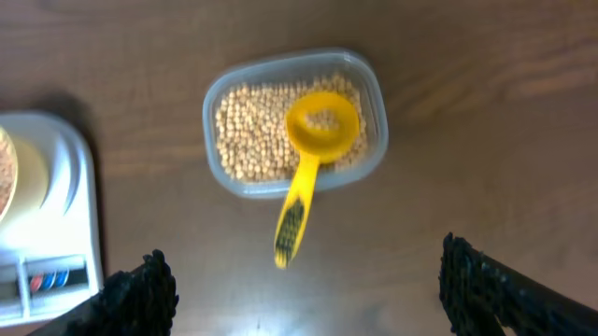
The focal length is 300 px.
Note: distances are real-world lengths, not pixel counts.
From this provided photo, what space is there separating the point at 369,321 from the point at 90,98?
400mm

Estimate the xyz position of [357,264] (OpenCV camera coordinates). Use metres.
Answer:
(0.063, 0.102, 0.313)

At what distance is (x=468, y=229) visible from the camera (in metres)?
0.311

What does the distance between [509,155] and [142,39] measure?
439mm

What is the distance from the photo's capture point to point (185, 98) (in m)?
0.350

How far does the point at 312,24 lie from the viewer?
14.04 inches

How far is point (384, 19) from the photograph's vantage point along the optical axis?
35.4cm

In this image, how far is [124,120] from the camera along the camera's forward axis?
1.148 ft

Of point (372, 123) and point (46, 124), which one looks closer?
point (372, 123)

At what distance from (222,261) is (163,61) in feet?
0.799

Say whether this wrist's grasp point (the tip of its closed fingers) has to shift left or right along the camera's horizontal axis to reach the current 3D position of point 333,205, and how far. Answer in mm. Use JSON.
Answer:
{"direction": "right", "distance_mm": 39}

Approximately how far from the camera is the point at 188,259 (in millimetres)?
323

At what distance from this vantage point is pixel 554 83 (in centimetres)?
33.3

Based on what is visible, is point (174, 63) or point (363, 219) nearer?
point (363, 219)

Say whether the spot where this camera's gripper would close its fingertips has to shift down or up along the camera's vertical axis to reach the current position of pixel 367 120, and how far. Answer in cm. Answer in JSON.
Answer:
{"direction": "up", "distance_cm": 7.6}

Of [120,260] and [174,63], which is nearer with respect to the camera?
[120,260]

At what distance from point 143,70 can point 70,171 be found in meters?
0.138

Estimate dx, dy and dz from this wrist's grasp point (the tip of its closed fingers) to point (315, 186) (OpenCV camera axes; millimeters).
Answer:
(17, -18, 167)

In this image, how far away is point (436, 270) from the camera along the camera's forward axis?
30.7cm

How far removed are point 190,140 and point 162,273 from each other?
0.892ft

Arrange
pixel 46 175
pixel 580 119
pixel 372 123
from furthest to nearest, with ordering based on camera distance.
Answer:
1. pixel 580 119
2. pixel 46 175
3. pixel 372 123

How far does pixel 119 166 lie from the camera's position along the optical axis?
34.2cm

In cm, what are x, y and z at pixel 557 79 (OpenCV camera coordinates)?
(29.0, -9.6, 33.4)

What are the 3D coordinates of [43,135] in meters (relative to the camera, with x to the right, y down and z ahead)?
(-0.262, -0.032, 0.311)

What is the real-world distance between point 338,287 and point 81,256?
266 millimetres

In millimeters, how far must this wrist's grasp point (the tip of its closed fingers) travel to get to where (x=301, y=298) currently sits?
239

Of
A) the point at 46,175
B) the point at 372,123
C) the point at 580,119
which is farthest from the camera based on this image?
the point at 580,119
